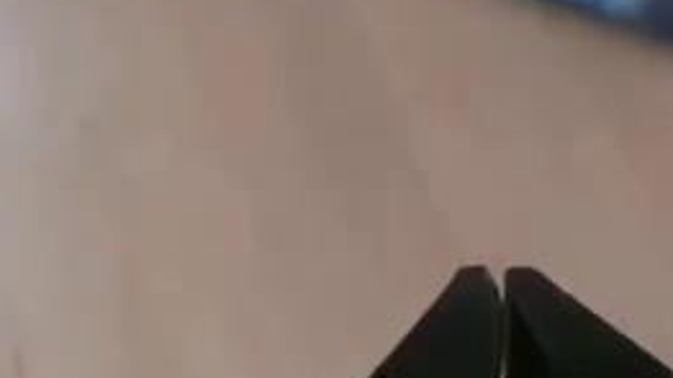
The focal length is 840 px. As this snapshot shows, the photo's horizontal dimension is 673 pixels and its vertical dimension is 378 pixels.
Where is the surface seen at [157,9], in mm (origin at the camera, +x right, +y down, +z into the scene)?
(-54, -56, 265)

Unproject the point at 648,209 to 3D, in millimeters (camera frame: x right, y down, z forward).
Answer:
(72, 5, 186)

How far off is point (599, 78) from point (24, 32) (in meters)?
0.193

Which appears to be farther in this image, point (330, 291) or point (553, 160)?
point (330, 291)

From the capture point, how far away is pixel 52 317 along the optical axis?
264 mm

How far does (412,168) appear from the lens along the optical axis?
0.216m

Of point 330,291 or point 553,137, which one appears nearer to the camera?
point 553,137

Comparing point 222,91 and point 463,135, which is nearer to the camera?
point 463,135

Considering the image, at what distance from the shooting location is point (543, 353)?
85 mm

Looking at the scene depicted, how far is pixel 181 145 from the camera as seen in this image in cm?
25.2

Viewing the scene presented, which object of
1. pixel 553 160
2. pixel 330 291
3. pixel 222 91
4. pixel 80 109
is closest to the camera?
pixel 553 160

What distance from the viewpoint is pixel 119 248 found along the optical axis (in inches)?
10.09

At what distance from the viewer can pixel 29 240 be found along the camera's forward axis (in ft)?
0.899

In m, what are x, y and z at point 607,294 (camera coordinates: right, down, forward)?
(0.063, 0.024, 0.188)

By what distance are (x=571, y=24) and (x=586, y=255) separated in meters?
0.057

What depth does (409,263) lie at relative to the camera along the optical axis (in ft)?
0.697

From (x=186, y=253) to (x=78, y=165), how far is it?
52mm

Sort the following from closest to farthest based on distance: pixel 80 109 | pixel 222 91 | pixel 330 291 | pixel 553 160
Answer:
pixel 553 160 → pixel 330 291 → pixel 222 91 → pixel 80 109

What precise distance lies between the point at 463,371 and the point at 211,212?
17.4 cm

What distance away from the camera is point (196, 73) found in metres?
0.254

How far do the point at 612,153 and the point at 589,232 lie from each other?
0.020m

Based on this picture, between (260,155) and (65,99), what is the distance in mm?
78

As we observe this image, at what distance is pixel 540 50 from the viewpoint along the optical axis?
205mm
